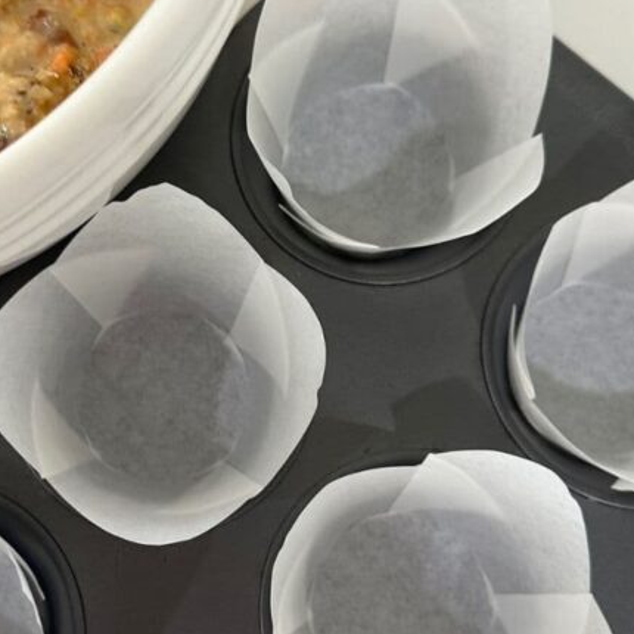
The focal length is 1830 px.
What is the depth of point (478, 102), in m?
0.474
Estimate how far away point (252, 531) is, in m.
0.454
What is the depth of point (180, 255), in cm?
46.2
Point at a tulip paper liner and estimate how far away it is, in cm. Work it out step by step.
Location: (154, 369)
Endpoints: (84, 513), (226, 220)
Size in pixels = sqrt((226 - 84)^2 + (513 - 220)^2) = 326 px
Actual size: about 8.2 cm
Depth = focal length * actual size / size in pixels = 1830 * 8.2 / 326 = 46.0 cm
